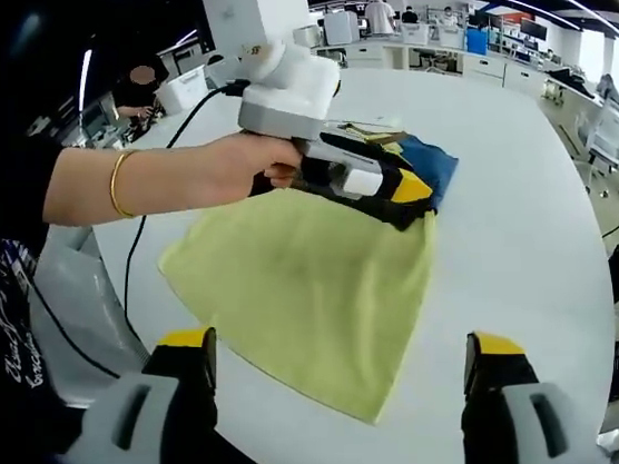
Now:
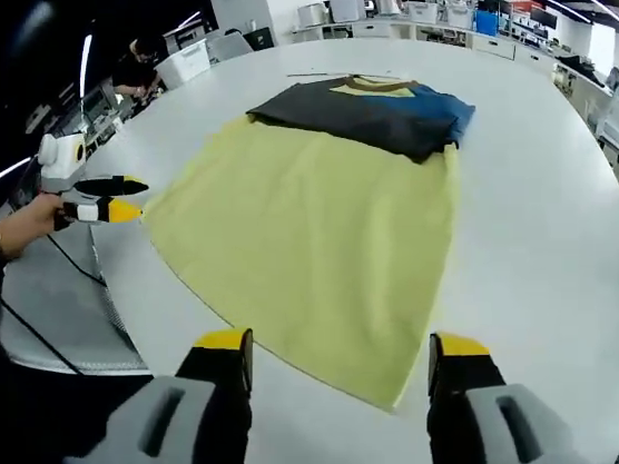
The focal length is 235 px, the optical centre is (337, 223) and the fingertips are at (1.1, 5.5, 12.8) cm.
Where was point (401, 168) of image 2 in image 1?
[387, 232]
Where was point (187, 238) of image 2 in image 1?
[209, 292]
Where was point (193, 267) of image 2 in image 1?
[217, 319]
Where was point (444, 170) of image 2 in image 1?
[423, 238]
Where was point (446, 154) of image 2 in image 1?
[426, 221]
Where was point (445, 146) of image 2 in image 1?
[426, 213]
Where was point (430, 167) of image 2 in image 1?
[411, 233]
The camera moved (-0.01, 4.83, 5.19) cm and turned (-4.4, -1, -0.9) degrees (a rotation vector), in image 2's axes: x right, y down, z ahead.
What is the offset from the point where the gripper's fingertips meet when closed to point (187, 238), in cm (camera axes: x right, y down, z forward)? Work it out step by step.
Match in image 1: (209, 292)
Lens distortion: too large to triangulate
Depth ≈ 20.6 cm
Right of the camera ≈ -15.5 cm
Down from the camera ≈ 1.6 cm
Offset = (right, down, depth) − fingertips = (-15.5, 1.6, 20.6) − (1.1, 5.5, 12.8) = (-16.6, -3.9, 7.8) cm
If I closed now, would that point be between the fingertips? no
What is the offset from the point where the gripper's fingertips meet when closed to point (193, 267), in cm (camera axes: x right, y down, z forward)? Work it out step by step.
Match in image 1: (217, 319)
Lens distortion: noticeable, but triangulation still works here
With the camera's turn undone = (217, 319) rotated by (4.4, 1, 0.9) degrees = (224, 296)
Shift in x = 224 − 193 = 31 px
Pixels from centre = 224 − 337 = -113 px
Depth = (focal length × move right − pixels from centre × move ahead) / shift = (235 × (-0.01) − (-113) × 5.19) / 31 = (-2.35 − (-586.47)) / 31 = 584.12 / 31 = 18.8 cm
Right of the camera ≈ -13.6 cm
Down from the camera ≈ 4.2 cm
Offset = (right, down, depth) − fingertips = (-13.6, 4.2, 18.8) − (1.1, 5.5, 12.8) = (-14.7, -1.3, 6.0) cm
If I closed now, would that point be between the fingertips? no
